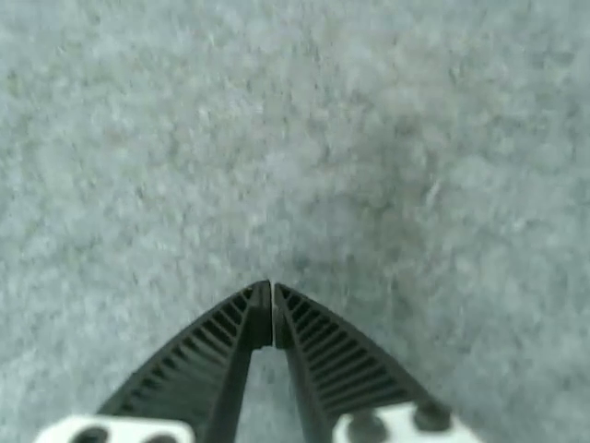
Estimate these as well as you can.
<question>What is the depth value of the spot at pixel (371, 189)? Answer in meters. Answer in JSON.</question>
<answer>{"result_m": 0.175}</answer>
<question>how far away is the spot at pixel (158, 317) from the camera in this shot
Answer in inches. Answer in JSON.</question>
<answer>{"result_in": 6.2}</answer>
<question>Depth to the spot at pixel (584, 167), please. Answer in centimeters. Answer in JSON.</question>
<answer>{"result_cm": 17.9}</answer>
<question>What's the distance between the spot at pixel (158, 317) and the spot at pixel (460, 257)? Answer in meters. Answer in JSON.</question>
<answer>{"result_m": 0.120}</answer>
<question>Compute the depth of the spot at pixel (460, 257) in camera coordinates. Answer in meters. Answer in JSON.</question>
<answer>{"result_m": 0.166}</answer>
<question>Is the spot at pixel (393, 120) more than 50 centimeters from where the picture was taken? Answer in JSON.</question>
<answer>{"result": false}</answer>
